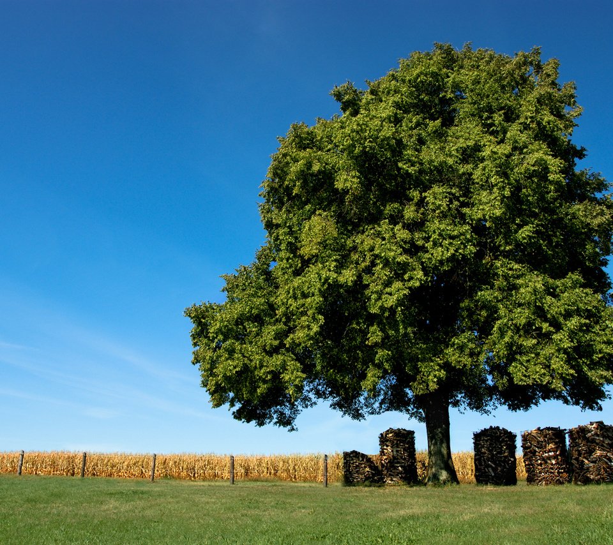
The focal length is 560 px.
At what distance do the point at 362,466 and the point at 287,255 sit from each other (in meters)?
14.7

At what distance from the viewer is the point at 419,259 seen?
26.5 meters

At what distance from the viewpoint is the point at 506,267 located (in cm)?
2623

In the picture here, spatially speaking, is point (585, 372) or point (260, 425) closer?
point (585, 372)

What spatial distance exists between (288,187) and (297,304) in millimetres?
8651

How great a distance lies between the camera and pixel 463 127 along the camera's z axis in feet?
94.6

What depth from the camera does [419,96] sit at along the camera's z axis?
31578 mm

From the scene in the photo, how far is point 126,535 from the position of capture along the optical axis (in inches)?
594

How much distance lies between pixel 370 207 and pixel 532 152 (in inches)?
318

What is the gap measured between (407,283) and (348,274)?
8.88 feet

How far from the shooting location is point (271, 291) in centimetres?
3072

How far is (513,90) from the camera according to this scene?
3253 centimetres

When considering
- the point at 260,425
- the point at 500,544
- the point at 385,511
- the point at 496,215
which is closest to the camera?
the point at 500,544

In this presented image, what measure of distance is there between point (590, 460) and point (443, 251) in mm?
13846

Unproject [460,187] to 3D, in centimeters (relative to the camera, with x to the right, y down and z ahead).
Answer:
(760, -419, 2783)

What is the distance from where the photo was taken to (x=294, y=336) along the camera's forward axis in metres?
26.7

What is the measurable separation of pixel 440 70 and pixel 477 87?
9.85ft

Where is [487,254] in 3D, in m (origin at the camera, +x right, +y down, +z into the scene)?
(8.83, -0.89, 27.45)

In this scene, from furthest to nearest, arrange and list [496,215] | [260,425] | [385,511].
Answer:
1. [260,425]
2. [496,215]
3. [385,511]

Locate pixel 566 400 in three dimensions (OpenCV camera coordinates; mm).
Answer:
(13987, 6899, 30312)

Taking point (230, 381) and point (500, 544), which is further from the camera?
point (230, 381)

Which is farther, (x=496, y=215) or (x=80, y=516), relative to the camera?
(x=496, y=215)

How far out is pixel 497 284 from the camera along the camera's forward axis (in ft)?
85.1
